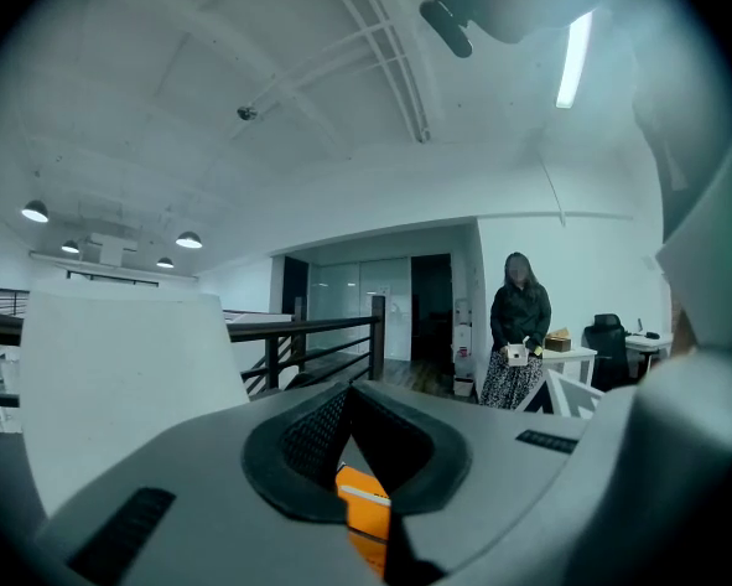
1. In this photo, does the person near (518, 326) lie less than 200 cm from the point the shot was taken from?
Yes.
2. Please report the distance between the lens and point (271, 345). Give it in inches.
33.8 in, roughly.
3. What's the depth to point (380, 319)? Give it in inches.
The camera is 91.8 in from point (380, 319).
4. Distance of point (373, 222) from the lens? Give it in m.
About 2.386 m.
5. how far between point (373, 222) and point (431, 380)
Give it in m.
Best guess: 2.545 m.
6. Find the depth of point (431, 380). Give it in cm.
275.3 cm or so.
